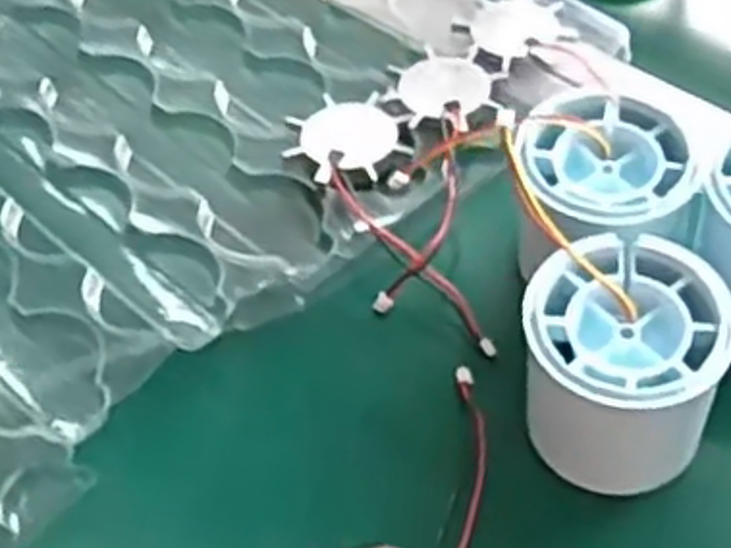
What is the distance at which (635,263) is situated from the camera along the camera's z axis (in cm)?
32.0

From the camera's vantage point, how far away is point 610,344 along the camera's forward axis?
0.31 meters

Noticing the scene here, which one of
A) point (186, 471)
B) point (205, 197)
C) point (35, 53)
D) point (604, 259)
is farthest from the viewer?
point (35, 53)

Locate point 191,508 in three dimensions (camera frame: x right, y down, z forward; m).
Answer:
(-0.051, 0.070, 0.356)

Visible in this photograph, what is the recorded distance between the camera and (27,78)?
0.44 meters

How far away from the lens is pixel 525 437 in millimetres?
343

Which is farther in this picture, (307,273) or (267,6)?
(267,6)

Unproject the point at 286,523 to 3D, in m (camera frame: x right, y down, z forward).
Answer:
(-0.024, 0.076, 0.361)

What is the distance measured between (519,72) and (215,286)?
140 millimetres

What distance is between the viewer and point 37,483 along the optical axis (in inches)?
12.98

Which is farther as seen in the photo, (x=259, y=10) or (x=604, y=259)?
(x=259, y=10)

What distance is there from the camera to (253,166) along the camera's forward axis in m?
0.40

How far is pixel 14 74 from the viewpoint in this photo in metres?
0.44

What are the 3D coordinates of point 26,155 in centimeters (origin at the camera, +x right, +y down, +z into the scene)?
(-11.6, -4.1, 40.9)

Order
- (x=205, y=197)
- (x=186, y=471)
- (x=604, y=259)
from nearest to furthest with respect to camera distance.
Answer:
(x=604, y=259) → (x=186, y=471) → (x=205, y=197)

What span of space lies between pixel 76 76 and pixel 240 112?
66mm

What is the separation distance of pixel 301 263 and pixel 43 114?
120 millimetres

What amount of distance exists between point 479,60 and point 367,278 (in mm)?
100

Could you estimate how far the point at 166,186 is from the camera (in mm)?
400

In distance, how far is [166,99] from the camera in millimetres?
426

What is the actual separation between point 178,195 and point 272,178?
0.03 m

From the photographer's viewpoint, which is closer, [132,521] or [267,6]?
[132,521]

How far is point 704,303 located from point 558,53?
0.490 ft
